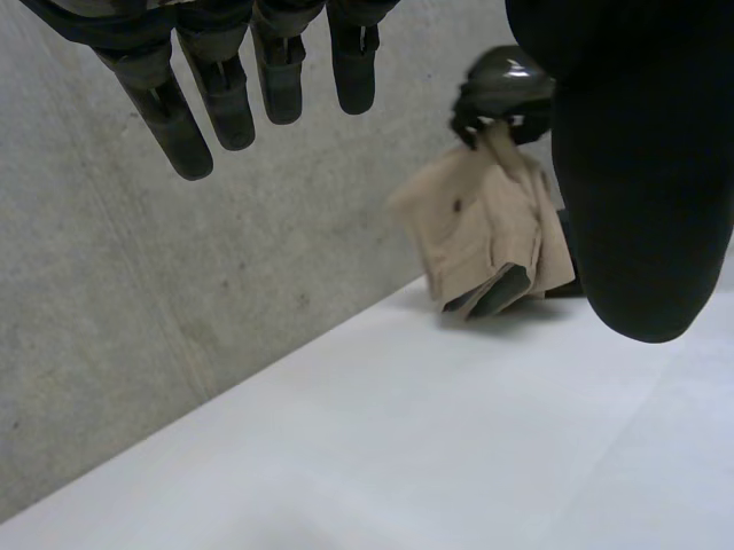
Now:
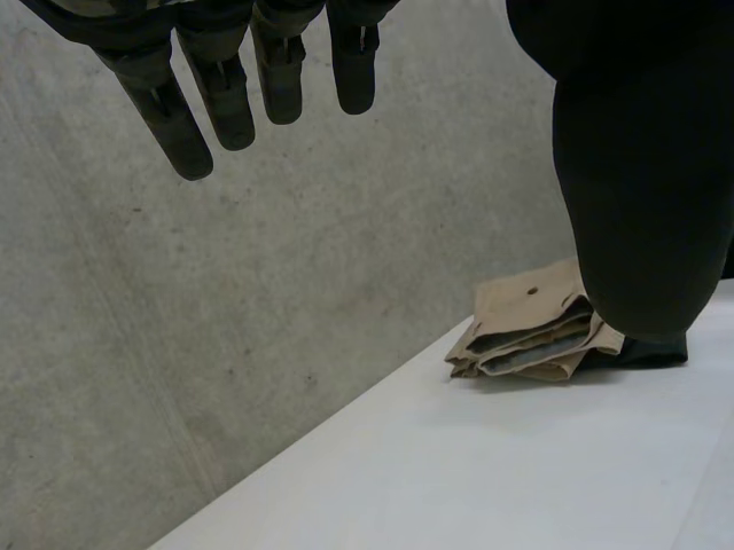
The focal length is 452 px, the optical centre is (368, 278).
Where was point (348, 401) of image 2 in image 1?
[338, 322]
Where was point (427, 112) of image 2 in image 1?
[435, 39]
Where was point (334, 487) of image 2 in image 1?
[320, 390]
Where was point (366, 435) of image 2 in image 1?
[353, 350]
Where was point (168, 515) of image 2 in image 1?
[162, 411]
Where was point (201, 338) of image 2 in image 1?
[196, 249]
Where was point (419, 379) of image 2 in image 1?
[408, 304]
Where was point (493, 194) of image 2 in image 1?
hidden
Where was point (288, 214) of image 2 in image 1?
[287, 133]
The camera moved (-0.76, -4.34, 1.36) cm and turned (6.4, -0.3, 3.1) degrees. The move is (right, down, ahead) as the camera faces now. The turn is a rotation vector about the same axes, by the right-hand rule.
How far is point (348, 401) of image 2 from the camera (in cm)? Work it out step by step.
Match in image 1: (338, 322)
Lens distortion: small
With the camera's turn undone = (338, 322) rotated by (-6.4, 0.3, -3.1) degrees = (344, 375)
Disparity in y = 375 − 401 = -26 px
Pixels from centre = 375 − 278 = 97 px
Depth = (focal length × move down − pixels from centre × move ahead) / disparity = (452 × (-4.34) − 97 × 1.36) / (-26) = (-1961.68 − 131.92) / (-26) = -2093.6 / (-26) = 80.5 cm
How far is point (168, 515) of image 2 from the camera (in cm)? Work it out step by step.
Match in image 1: (162, 411)
Lens distortion: small
With the camera's turn undone = (162, 411) rotated by (-6.4, 0.3, -3.1) degrees = (165, 479)
Disparity in y = 479 − 515 = -36 px
Pixels from centre = 479 − 278 = 201 px
Depth = (focal length × move down − pixels from centre × move ahead) / disparity = (452 × (-4.34) − 201 × 1.36) / (-36) = (-1961.68 − 273.36) / (-36) = -2235.04 / (-36) = 62.1 cm
